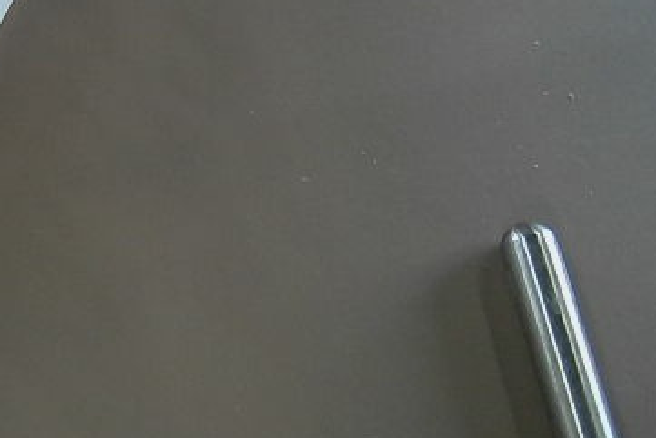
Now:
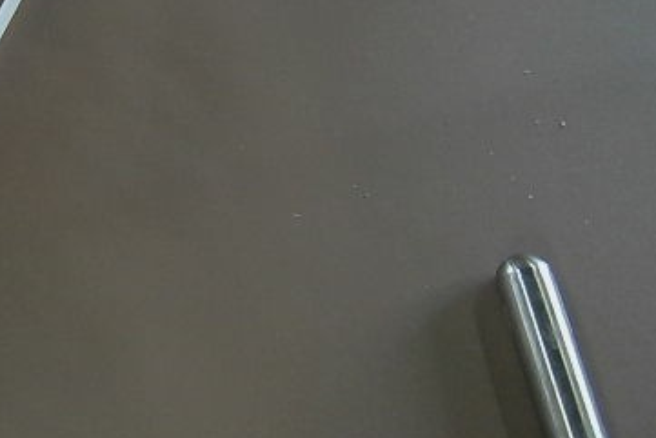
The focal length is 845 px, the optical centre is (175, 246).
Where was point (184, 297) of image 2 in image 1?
[191, 257]
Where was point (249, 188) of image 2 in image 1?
[258, 151]
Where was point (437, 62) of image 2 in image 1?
[447, 31]
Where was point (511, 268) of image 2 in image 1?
[516, 235]
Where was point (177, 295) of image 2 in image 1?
[184, 255]
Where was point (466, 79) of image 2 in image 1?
[476, 48]
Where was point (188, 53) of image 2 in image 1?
[200, 17]
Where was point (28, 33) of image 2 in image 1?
out of view
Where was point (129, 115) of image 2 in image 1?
[141, 77]
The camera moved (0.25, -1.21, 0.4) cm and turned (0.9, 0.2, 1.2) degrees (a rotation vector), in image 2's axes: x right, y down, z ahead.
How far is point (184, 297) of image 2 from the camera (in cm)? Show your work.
Match in image 1: (191, 257)
Lens distortion: small
Corrected for the turn = (191, 257) rotated by (-0.9, -0.2, -1.2) degrees = (188, 270)
Disparity in y = 270 − 297 = -27 px
Pixels from centre = 270 − 246 = 24 px
Depth = (focal length × move down − pixels from centre × move ahead) / disparity = (845 × (-1.21) − 24 × 0.4) / (-27) = (-1022.45 − 9.6) / (-27) = -1032.05 / (-27) = 38.2 cm
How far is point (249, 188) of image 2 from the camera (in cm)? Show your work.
Match in image 1: (258, 151)
Lens distortion: small
Corrected for the turn = (258, 151) rotated by (-0.9, -0.2, -1.2) degrees = (253, 163)
Disparity in y = 163 − 188 = -25 px
Pixels from centre = 163 − 246 = -83 px
Depth = (focal length × move down − pixels from centre × move ahead) / disparity = (845 × (-1.21) − (-83) × 0.4) / (-25) = (-1022.45 − (-33.2)) / (-25) = -989.25 / (-25) = 39.6 cm
